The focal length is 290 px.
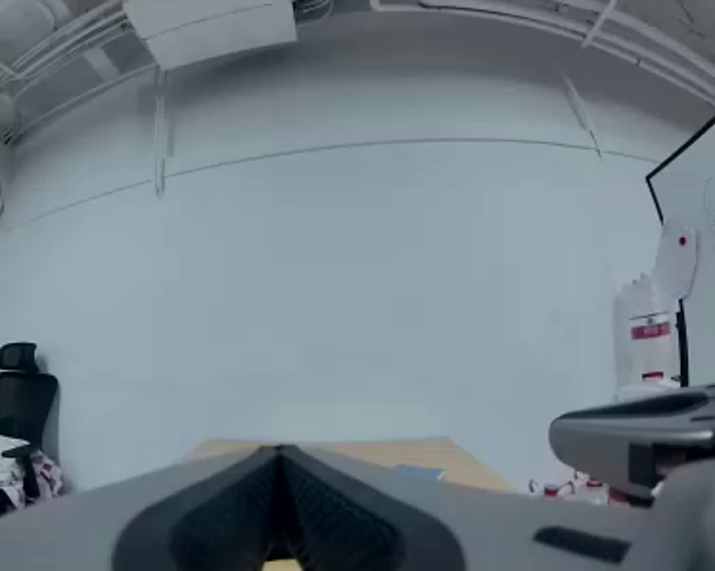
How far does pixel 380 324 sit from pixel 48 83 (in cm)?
273.6

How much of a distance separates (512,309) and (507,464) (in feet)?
2.171

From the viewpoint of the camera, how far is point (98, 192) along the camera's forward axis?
4.136 feet

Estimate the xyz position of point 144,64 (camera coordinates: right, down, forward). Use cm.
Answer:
(-132.5, -159.1, 136.8)

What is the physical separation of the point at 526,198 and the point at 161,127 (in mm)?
2030

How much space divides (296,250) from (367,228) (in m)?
0.331

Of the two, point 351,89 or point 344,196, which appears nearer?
point 344,196

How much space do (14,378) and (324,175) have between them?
2.102 meters

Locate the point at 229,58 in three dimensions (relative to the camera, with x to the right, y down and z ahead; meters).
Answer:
(-0.767, -1.587, 1.575)

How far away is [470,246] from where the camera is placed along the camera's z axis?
1332mm

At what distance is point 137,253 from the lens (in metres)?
1.202

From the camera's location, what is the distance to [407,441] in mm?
1052

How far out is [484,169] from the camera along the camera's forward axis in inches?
56.87

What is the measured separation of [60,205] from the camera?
1.218 metres

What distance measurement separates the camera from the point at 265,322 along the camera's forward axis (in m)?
1.175

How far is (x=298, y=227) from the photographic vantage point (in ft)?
4.240

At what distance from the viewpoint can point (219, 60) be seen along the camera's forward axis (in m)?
1.569

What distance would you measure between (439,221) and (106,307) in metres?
1.717

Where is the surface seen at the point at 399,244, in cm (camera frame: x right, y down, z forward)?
(18.7, -18.1, 130.7)

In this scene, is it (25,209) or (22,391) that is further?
(25,209)

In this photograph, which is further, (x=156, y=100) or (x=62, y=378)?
(x=156, y=100)
